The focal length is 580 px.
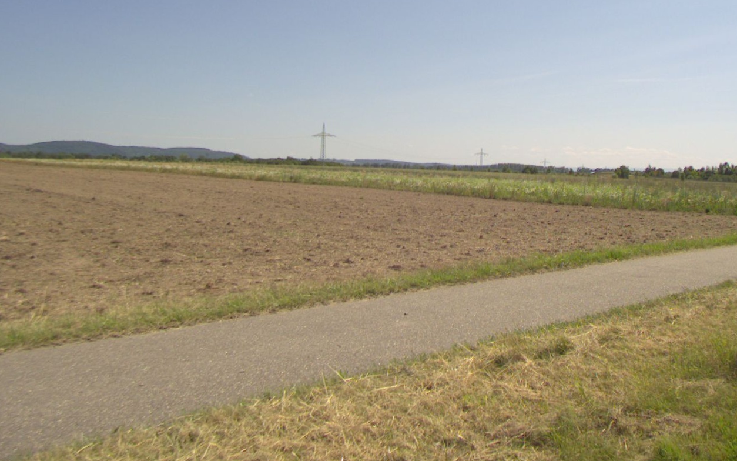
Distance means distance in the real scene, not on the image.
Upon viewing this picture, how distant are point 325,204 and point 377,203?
361 centimetres

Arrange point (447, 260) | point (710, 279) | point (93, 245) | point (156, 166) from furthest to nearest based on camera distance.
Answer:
point (156, 166), point (93, 245), point (447, 260), point (710, 279)

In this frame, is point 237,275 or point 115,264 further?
point 115,264

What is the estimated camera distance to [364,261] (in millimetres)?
13173

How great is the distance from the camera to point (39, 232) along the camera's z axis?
1721cm

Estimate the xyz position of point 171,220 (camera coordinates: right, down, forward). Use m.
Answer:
(-7.01, -0.39, 21.59)

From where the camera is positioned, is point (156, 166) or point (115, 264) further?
point (156, 166)

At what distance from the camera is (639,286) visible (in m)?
9.86

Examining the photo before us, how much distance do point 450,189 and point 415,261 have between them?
33.2m

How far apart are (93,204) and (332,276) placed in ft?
63.3

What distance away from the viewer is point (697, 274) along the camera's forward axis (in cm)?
1106

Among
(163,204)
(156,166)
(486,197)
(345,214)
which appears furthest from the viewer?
(156,166)

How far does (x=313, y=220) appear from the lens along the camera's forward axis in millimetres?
21810

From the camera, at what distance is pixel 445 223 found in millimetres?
21725

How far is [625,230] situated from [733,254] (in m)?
7.16

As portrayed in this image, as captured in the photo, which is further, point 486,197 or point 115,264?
point 486,197

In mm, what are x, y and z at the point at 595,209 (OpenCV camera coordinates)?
(13093, -1121, 32716)

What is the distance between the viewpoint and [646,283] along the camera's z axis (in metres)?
10.1

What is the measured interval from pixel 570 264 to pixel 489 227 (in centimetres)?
828

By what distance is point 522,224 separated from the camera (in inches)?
862

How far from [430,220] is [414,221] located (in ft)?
3.56

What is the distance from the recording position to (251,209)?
1059 inches

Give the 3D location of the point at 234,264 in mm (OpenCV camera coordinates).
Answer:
(-2770, 662, 12538)
